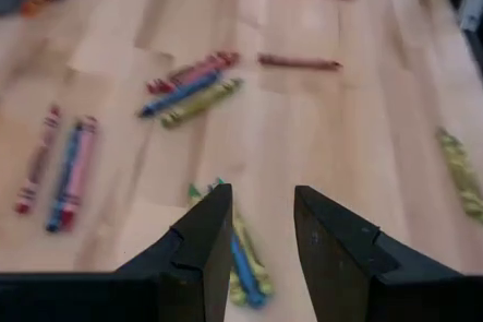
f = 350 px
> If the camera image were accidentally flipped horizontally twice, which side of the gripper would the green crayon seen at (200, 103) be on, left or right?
left
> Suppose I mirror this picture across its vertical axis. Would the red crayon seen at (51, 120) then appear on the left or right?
right
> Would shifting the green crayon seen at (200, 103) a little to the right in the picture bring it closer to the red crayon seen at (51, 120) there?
no
